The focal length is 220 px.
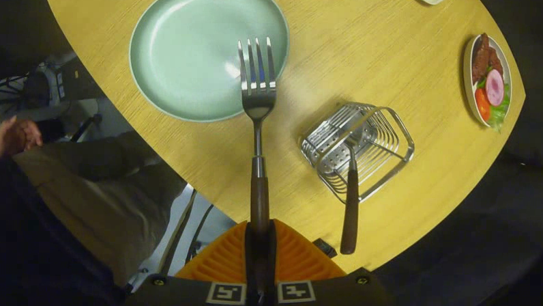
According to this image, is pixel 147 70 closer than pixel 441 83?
Yes

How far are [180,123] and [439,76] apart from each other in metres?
0.420

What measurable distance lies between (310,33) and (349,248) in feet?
0.955

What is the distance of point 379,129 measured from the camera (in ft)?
0.972

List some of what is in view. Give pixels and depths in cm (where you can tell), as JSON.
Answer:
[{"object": "square wire cutlery holder", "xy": [379, 144]}, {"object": "silver four-tined fork", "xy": [258, 86]}, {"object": "dark wooden handle", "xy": [349, 209], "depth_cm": 19.6}, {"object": "yellow wooden table", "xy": [353, 38], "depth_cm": 25.8}, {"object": "round pale-green ceramic plate", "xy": [182, 52], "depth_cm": 25.2}, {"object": "small oval dish", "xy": [488, 80]}]

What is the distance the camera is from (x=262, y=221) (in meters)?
0.136

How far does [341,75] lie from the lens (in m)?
0.275

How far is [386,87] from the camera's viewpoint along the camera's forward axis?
0.922 ft

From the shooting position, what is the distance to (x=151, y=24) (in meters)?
0.224

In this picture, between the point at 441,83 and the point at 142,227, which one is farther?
the point at 142,227

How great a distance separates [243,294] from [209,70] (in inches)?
10.94

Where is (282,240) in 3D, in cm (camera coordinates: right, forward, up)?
(0.7, 11.8, -5.7)

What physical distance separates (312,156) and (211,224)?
3.416 feet

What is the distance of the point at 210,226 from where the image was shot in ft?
3.783

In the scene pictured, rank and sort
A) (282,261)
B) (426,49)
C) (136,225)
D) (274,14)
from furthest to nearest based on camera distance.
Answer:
(136,225)
(426,49)
(274,14)
(282,261)

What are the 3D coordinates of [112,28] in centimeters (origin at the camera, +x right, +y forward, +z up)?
(-25.1, 23.0, 22.0)

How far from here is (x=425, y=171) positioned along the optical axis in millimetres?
320

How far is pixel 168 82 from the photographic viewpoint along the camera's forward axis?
0.263 meters
